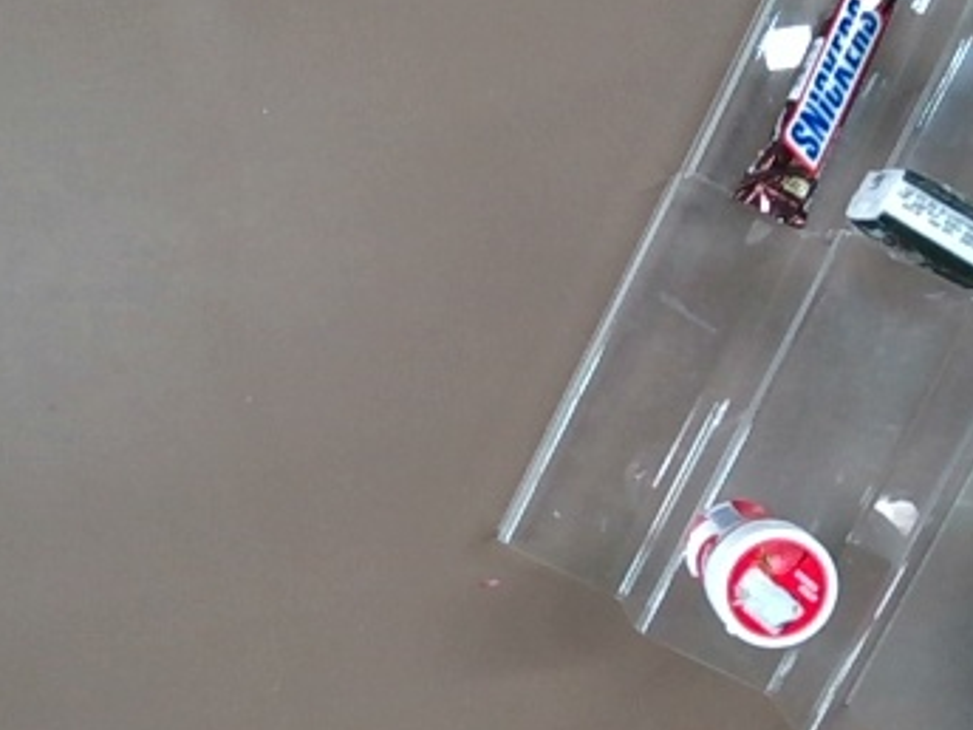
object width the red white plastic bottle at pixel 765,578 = 4.5cm
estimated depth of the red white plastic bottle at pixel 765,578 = 42.1cm
